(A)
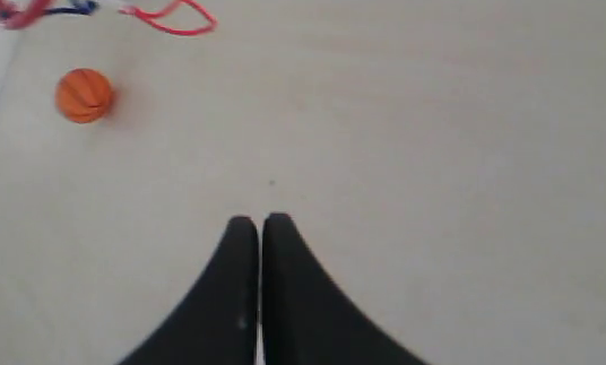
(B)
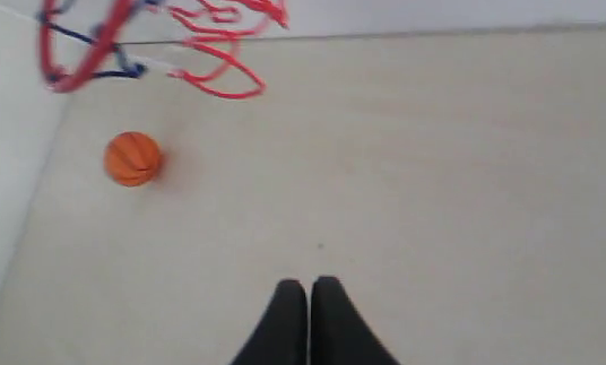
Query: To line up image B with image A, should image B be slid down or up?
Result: up
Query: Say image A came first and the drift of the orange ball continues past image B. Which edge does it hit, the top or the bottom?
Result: the bottom
